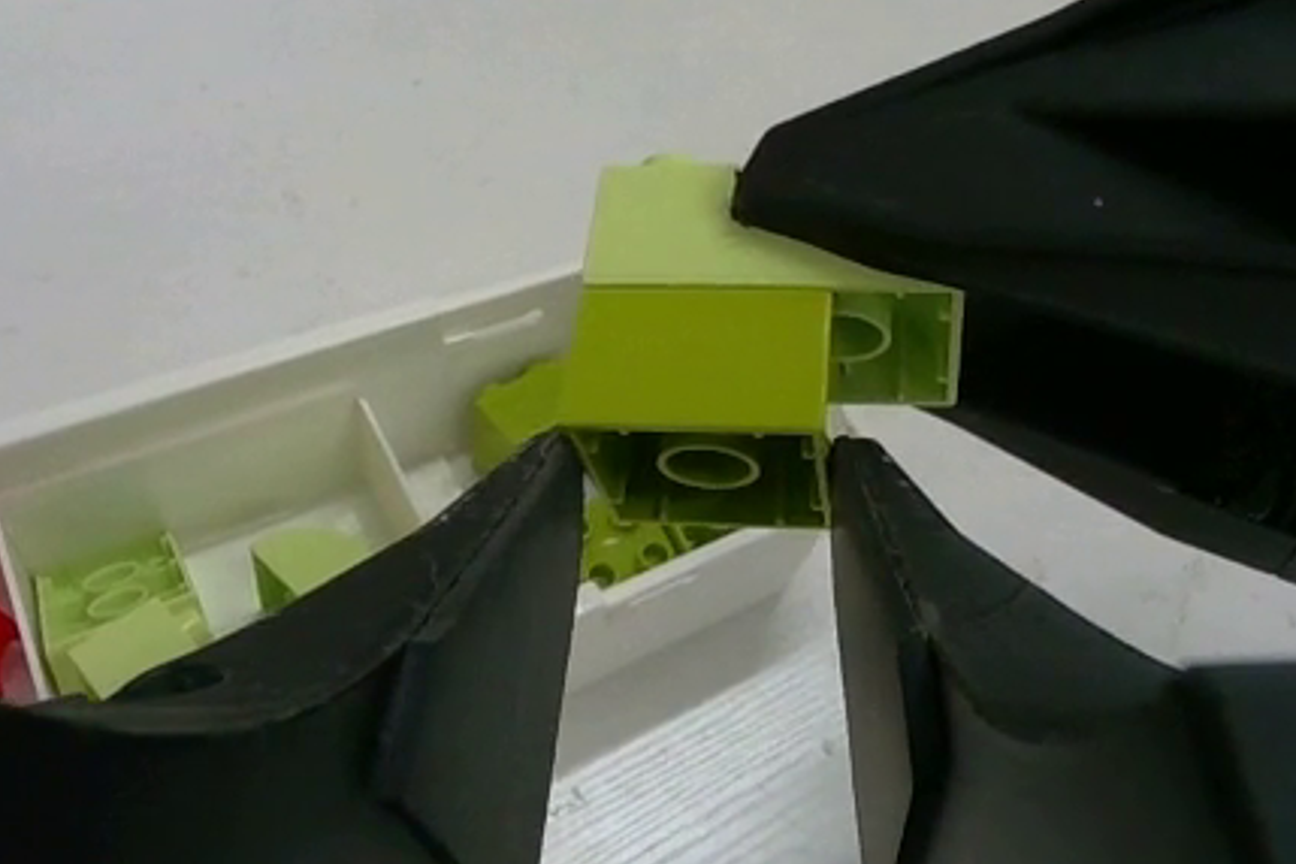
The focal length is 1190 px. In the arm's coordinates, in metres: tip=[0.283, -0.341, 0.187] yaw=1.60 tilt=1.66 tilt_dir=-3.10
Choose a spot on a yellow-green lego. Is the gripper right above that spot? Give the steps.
Yellow-green lego: pixel (89, 596)
Going straight down, the gripper lands at: (724, 462)
Error right in the picture ≈ -0.126 m
Error up in the picture ≈ 0.056 m, after correcting for the viewing angle (in raw pixels, the point is below the landing spot)
Picture right, in the arm's axes = (cos(yaw), sin(yaw)) = (cos(1.60), sin(1.60)) = (-0.029, 1.000)
Picture up, in the arm's axes = (-sin(yaw), cos(yaw)) = (-1.000, -0.029)
Move = error right × picture right + error up × picture up = -0.126 × (-0.029, 1.000) + 0.056 × (-1.000, -0.029) = (-0.052, -0.128) m
Goal = tip + move = (0.283, -0.341) + (-0.052, -0.128) = (0.231, -0.469) m
Distance to move = √((-0.052)² + (-0.128)²) = 0.138 m
Lined up (within 0.02 m)? 0.138 ≥ 0.02, so no
